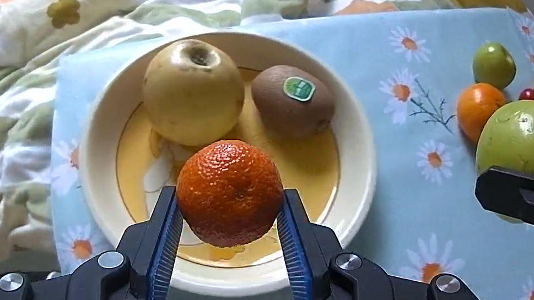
<question>If we cropped this photo down to only its left half, would the part of the cream bowl seen at (360, 126) still be in it?</question>
<answer>no</answer>
<question>If the wrist camera were rolled a half turn about its viewing axis before the shot, which side of the kiwi seen at (292, 102) would the yellow apple seen at (192, 91) appear on, left or right?</question>
<answer>right</answer>
<question>Switching this landscape shot to portrait by rotating it 90 degrees to the left, is the kiwi seen at (292, 102) above or below the yellow apple seen at (192, 91)?</question>
<answer>above</answer>
